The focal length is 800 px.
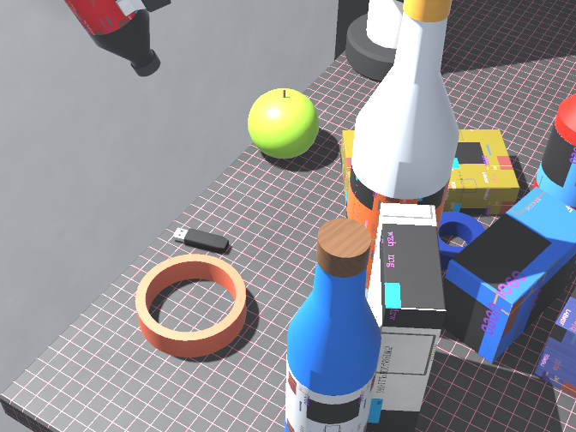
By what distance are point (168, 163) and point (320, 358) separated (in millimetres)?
737

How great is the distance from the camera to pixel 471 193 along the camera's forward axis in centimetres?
75.7

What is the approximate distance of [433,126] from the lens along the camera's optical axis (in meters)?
0.546

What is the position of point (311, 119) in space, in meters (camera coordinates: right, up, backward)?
(0.024, 0.096, -0.796)

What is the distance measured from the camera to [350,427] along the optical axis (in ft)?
1.770

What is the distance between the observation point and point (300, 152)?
0.807 metres

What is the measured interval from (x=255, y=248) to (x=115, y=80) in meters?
0.363

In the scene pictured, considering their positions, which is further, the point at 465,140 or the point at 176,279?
the point at 465,140

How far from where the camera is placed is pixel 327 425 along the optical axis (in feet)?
1.744

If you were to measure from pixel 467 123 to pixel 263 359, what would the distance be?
0.381 metres

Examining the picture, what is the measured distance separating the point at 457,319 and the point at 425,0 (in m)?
0.285

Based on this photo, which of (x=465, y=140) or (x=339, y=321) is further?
(x=465, y=140)

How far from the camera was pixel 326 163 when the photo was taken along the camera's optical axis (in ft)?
2.717

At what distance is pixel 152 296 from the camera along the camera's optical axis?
2.280ft

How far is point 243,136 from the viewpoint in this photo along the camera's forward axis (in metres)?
1.356

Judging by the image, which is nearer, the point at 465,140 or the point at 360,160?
the point at 360,160

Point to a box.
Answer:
(405, 313)

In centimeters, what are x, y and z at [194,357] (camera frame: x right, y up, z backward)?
(-7.7, -11.6, -65.9)
